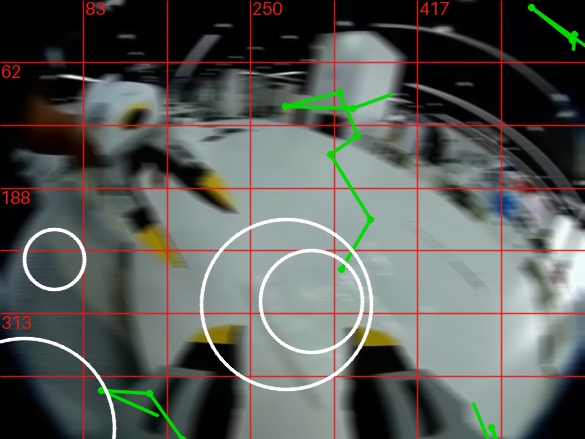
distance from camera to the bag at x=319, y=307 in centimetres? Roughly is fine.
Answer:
about 22 cm
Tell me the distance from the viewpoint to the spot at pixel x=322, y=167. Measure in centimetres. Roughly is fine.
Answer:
about 64 cm
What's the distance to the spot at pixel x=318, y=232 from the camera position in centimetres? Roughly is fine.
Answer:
about 34 cm
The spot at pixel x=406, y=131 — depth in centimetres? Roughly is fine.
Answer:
about 184 cm
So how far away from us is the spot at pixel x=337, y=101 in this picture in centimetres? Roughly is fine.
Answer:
about 218 cm
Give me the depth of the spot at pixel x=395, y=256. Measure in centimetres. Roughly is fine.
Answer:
about 32 cm
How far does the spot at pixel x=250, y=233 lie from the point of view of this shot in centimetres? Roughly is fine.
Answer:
about 31 cm
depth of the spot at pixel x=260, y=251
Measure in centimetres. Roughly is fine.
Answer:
about 28 cm
